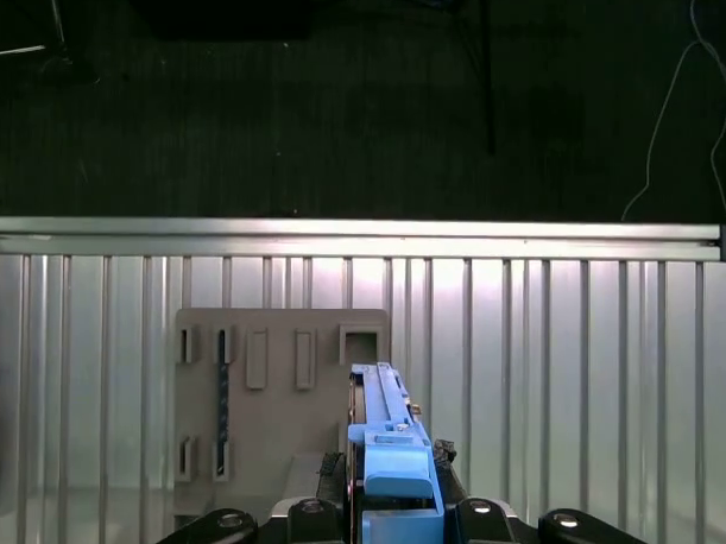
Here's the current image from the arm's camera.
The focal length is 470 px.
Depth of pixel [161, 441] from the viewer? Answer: 45.4 cm
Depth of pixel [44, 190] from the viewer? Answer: 127.4 cm
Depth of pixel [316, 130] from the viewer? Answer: 128.9 cm
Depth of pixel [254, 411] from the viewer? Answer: 44.8 cm
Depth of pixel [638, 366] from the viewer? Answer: 47.2 cm
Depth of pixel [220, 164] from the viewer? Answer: 128.3 cm
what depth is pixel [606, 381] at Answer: 47.1 cm
